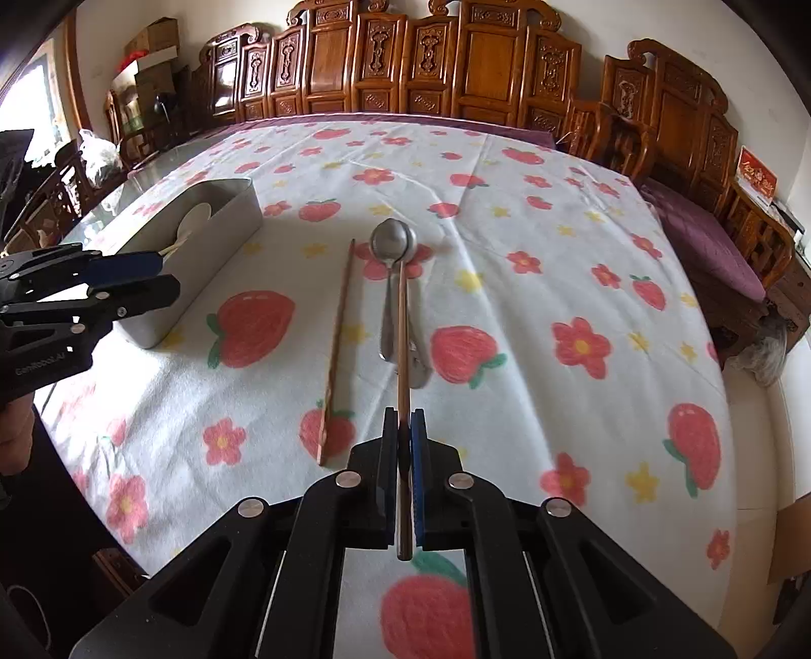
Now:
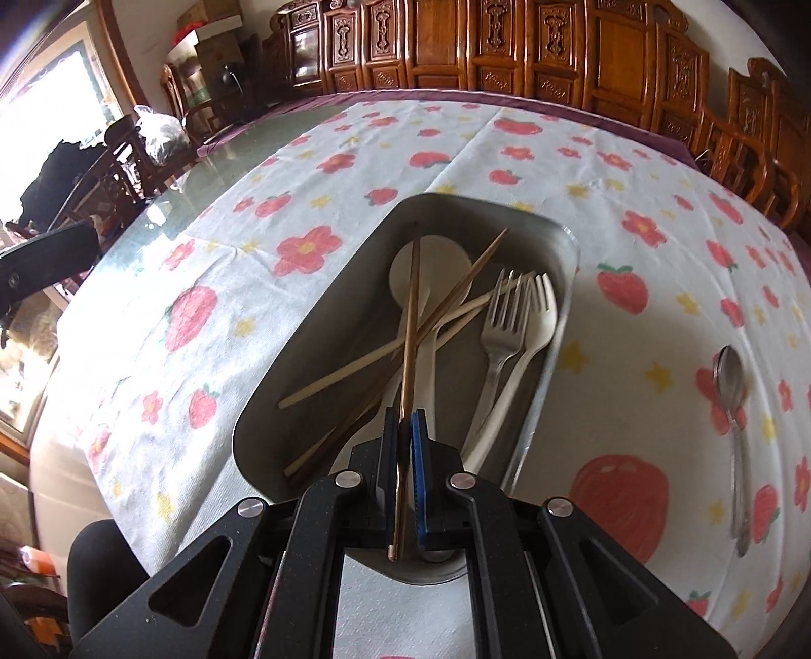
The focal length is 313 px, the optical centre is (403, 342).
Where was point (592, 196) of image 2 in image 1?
[342, 167]
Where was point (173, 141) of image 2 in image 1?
[108, 165]
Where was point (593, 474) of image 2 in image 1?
[237, 301]
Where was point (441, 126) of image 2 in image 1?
[274, 143]
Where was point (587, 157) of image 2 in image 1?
[369, 143]
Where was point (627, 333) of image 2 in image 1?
[301, 232]
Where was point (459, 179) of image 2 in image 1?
[255, 176]
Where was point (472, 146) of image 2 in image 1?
[281, 153]
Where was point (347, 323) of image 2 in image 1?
[151, 249]
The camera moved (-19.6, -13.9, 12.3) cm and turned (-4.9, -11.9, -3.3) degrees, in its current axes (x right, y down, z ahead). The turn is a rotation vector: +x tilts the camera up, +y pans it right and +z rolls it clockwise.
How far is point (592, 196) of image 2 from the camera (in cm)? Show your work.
Same point in image 1: (342, 167)
Lens distortion: too large to triangulate
Estimated depth ~ 26.7 cm
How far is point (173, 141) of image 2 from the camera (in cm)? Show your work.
Same point in image 1: (108, 165)
Lens distortion: too large to triangulate
Estimated depth ~ 105.3 cm
